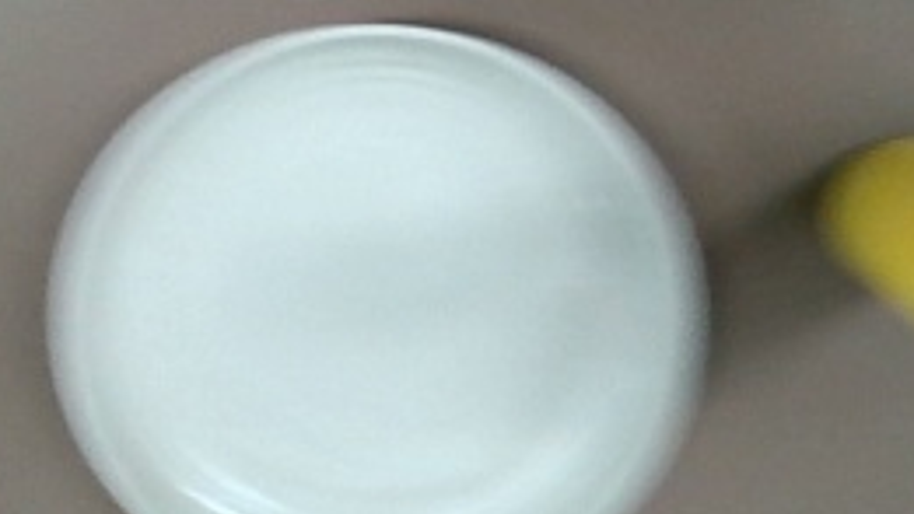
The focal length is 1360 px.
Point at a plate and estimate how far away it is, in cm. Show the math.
Position in the image: (379, 302)
Endpoints: (50, 321), (705, 321)
Size in pixels = 705 - 50 = 655 px
Actual size ≈ 21.2 cm
Depth = focal length × actual size / size in pixels = 1360 × 21.2 / 655 = 44.0 cm
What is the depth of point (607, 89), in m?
0.426
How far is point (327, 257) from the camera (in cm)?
43.5
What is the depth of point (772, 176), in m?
0.433
